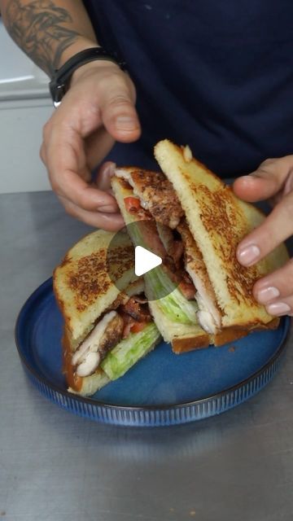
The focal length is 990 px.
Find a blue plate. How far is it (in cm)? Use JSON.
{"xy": [152, 374], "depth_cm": 76.4}
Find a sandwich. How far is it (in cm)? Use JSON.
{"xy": [194, 249], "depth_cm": 78.7}
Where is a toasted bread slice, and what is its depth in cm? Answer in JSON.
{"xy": [220, 234], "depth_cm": 78.1}
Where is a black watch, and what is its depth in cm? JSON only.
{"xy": [72, 65], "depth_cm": 88.6}
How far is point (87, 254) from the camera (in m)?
0.842
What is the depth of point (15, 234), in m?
1.007
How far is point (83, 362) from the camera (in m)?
0.748
